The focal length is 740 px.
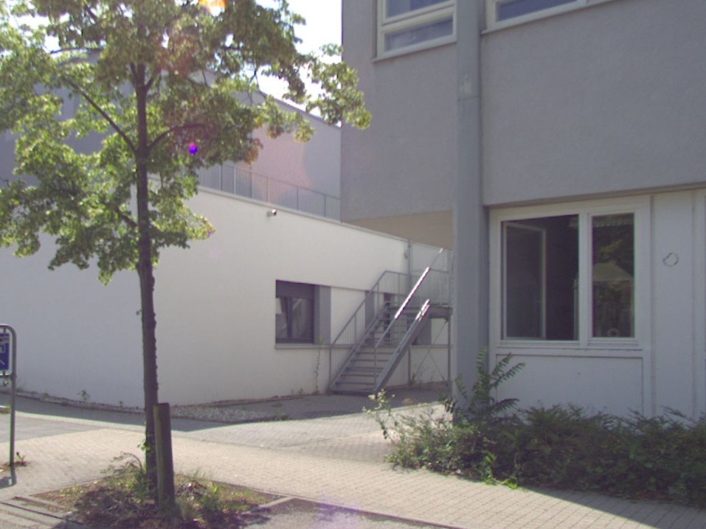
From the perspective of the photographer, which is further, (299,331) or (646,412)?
(299,331)

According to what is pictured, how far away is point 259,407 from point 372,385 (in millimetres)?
4127

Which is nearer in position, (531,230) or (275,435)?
(275,435)

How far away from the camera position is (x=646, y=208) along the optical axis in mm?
9438

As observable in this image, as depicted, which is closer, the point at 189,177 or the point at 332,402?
the point at 189,177

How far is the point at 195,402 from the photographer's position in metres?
14.4

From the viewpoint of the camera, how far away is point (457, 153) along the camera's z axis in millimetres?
10376

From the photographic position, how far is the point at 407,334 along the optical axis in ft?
65.3

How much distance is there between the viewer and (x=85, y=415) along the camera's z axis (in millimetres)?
12427

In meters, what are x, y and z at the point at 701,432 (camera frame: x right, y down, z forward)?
(3.11, 1.50, 7.30)

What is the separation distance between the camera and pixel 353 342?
797 inches

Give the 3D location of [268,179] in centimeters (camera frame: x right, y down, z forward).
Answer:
(-242, -233, 2081)

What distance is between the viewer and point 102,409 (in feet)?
44.6

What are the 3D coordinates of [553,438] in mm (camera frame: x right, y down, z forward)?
(2004, 1732, 7898)

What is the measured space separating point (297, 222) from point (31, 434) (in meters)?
9.28

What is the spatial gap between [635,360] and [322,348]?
10.1 metres

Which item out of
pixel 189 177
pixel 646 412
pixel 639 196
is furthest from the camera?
pixel 639 196

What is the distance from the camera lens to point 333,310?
19.5 metres

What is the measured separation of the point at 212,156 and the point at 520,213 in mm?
5317

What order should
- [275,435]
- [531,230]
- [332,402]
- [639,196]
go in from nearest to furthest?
1. [639,196]
2. [275,435]
3. [531,230]
4. [332,402]

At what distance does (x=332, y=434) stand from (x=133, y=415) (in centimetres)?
390

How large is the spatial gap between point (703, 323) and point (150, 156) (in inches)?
253

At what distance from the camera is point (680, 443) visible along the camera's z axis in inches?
287
